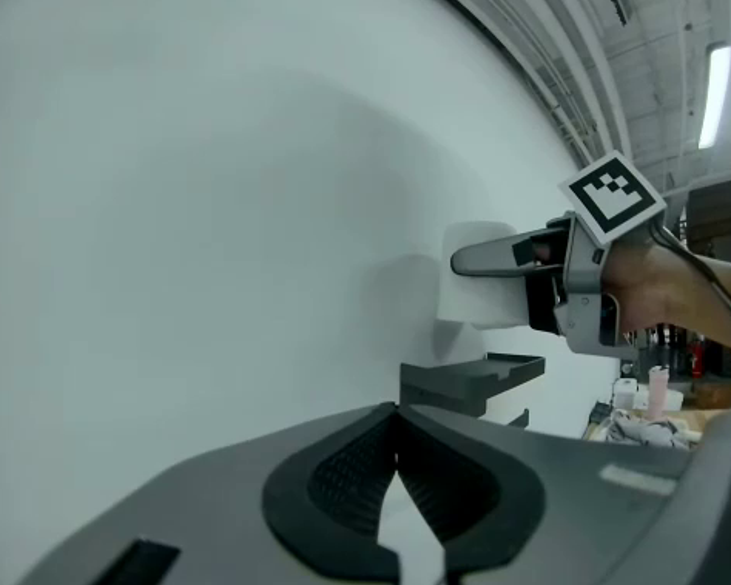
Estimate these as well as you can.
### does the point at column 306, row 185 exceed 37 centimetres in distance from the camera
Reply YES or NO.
NO

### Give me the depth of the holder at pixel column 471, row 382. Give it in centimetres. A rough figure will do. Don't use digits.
eighteen centimetres

